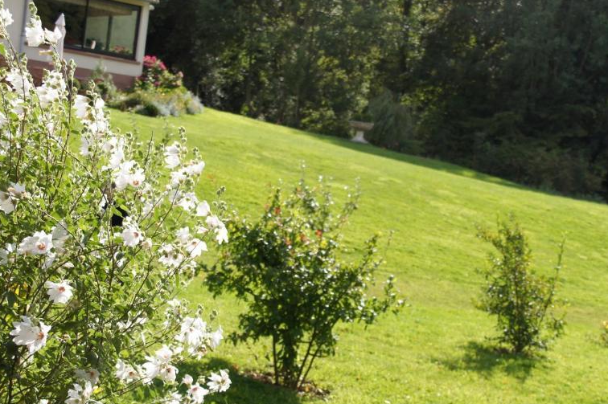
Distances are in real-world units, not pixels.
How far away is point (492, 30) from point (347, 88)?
22.3 feet

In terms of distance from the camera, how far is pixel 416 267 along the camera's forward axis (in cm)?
1474

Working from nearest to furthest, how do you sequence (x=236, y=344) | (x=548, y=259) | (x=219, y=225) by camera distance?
(x=219, y=225)
(x=236, y=344)
(x=548, y=259)

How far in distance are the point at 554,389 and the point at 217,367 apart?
12.1 ft

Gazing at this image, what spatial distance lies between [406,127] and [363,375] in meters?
22.8

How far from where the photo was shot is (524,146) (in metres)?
33.7

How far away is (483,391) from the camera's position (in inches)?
352

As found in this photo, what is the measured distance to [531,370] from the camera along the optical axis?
10061 millimetres

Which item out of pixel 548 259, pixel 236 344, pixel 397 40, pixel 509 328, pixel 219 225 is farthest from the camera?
pixel 397 40

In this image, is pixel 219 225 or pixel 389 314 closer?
pixel 219 225

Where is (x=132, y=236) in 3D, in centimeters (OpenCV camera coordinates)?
(-61, 12, 309)

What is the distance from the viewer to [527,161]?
31.7m

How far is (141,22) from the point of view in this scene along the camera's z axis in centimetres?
2645

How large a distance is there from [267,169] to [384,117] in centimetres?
1366

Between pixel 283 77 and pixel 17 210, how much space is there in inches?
1346

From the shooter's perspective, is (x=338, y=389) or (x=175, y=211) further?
(x=338, y=389)

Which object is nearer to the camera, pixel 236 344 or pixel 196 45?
pixel 236 344

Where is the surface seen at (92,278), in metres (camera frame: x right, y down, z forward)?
(-0.77, 0.28, 3.19)

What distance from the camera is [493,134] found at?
36261 mm

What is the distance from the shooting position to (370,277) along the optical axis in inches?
311

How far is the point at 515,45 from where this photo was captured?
35.0 meters

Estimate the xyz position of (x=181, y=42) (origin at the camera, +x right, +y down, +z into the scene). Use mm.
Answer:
(-5519, -7165, 39082)

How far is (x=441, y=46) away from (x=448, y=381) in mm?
32590
